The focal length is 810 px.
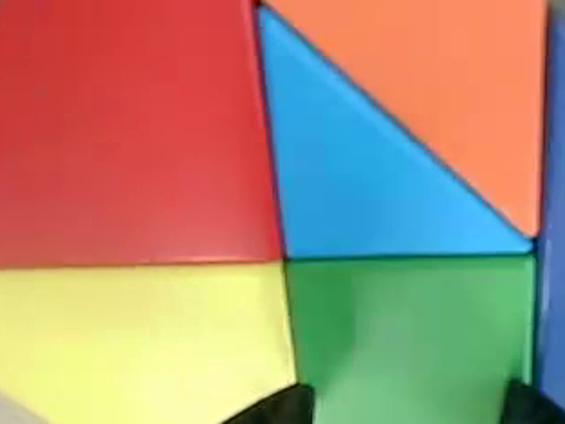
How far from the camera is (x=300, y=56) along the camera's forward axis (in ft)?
0.34

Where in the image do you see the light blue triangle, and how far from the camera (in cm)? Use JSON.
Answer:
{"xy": [361, 170], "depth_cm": 10.9}

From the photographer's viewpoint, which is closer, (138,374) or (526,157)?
(526,157)

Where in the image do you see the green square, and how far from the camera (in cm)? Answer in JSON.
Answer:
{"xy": [407, 340], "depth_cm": 11.9}

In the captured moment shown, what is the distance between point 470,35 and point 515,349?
46 millimetres

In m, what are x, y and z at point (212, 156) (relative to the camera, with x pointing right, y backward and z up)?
(-0.009, -0.112, 0.007)

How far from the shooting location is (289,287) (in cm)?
11.8

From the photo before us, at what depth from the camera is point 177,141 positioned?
11.2 cm

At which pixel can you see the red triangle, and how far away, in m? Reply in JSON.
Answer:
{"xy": [83, 96], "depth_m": 0.112}

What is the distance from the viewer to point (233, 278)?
0.392 feet

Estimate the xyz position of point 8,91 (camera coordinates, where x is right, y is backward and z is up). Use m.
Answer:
(-0.036, -0.113, 0.016)

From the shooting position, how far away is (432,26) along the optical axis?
101 mm

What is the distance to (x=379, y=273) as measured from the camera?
0.378 ft

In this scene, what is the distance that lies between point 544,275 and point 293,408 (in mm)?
40

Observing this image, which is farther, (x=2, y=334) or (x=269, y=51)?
(x=2, y=334)

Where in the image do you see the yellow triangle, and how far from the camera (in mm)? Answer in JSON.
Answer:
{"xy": [101, 356], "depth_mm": 129}

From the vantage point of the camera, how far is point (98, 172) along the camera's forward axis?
0.12 metres

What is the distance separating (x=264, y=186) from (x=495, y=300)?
3.7 centimetres

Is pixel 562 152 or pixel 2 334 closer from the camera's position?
pixel 562 152

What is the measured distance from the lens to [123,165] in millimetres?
115

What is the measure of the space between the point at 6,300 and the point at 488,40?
0.08 m
